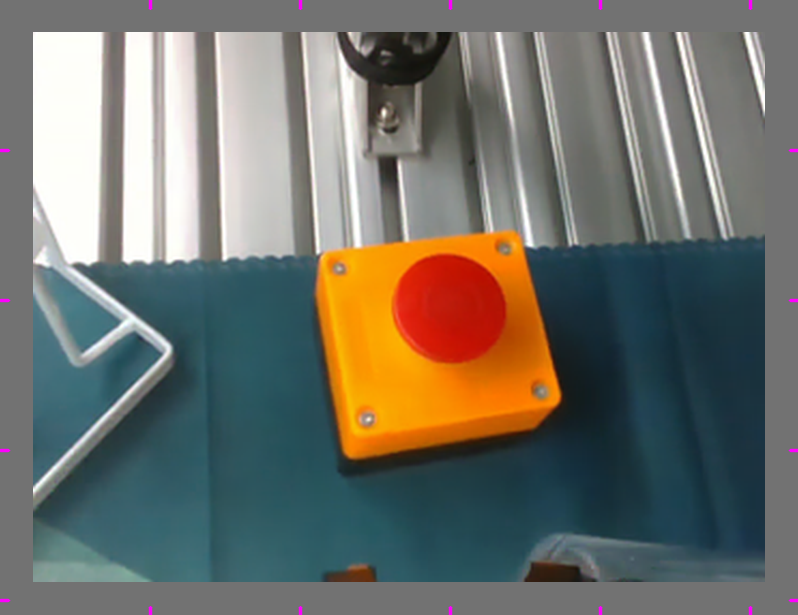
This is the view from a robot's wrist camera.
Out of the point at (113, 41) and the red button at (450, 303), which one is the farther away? The point at (113, 41), I'd say.
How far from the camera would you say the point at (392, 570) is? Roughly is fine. Approximately 377 mm.
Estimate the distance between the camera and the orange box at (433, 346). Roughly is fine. About 324 mm.
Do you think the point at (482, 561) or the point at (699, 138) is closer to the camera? Pretty sure it's the point at (482, 561).
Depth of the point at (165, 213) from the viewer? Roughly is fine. It's about 425 mm away.
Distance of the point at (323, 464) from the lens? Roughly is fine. It's about 391 mm away.
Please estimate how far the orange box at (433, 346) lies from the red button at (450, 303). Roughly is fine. I'd say 17 mm.
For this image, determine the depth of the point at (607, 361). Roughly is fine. That's 423 mm.
